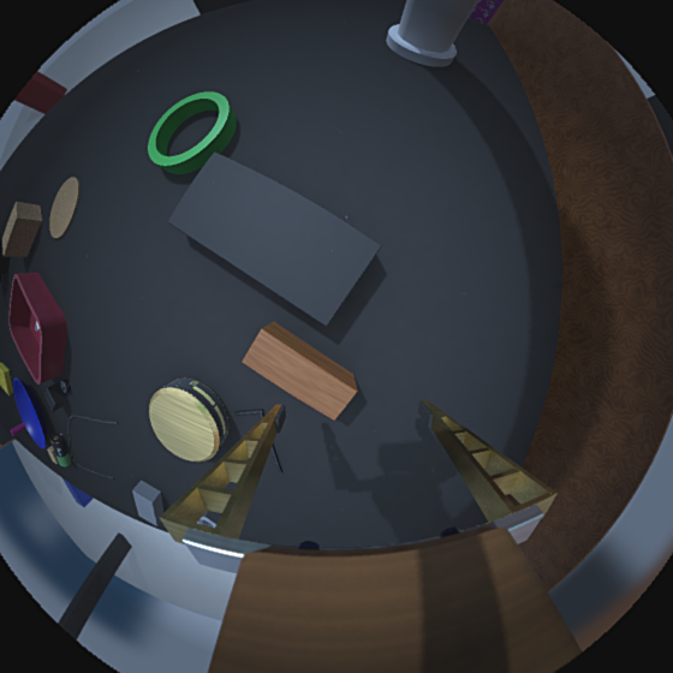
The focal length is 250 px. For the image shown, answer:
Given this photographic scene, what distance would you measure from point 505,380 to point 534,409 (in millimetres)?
81

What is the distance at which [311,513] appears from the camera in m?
0.260

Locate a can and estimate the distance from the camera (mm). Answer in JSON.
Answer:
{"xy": [189, 420], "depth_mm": 194}

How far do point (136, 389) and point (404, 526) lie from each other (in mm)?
395

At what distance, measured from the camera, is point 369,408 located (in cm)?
23.2

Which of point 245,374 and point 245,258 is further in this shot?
point 245,374

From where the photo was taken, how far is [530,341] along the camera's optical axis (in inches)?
8.82

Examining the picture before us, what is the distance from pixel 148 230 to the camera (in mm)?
192

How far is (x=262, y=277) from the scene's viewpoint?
0.177m

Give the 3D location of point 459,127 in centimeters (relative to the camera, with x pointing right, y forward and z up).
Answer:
(13.3, 17.8, 22.5)

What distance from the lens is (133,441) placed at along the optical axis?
239 millimetres

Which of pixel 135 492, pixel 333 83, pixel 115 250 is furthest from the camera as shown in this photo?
pixel 135 492

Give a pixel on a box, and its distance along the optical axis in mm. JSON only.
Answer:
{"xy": [274, 236], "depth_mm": 171}

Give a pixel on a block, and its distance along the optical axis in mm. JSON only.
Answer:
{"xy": [301, 370], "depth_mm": 179}

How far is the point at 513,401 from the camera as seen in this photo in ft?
0.779

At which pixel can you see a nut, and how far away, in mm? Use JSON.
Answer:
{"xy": [65, 386], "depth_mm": 213}

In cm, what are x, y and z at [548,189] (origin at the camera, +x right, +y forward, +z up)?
(26.3, 18.9, 18.2)

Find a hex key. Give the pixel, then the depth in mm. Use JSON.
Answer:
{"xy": [261, 414], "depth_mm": 226}

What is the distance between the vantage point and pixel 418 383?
0.228m

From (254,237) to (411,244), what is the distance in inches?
5.24

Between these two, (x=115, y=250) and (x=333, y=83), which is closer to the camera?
(x=333, y=83)

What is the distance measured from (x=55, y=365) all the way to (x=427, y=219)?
1.735ft
